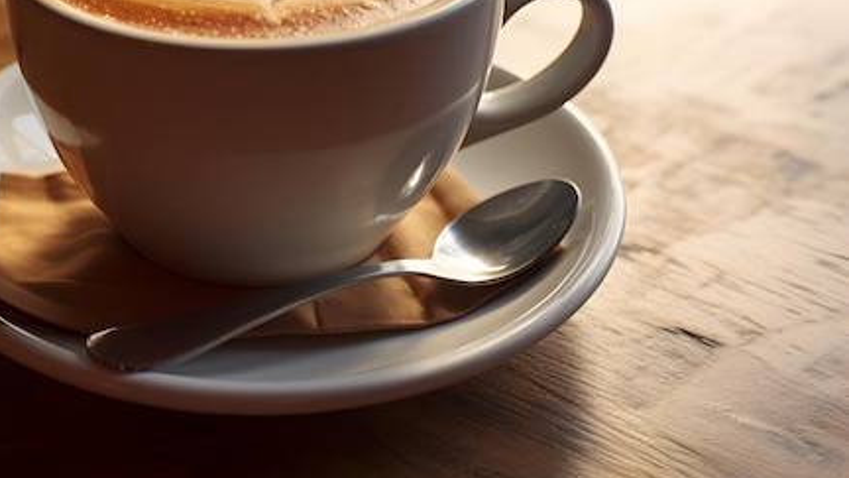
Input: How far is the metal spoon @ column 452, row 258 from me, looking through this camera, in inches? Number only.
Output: 17.1
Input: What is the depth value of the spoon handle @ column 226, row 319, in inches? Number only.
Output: 16.0
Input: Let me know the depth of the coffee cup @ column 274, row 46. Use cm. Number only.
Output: 39.4
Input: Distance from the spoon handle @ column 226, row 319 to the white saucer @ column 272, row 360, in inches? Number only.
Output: 0.5
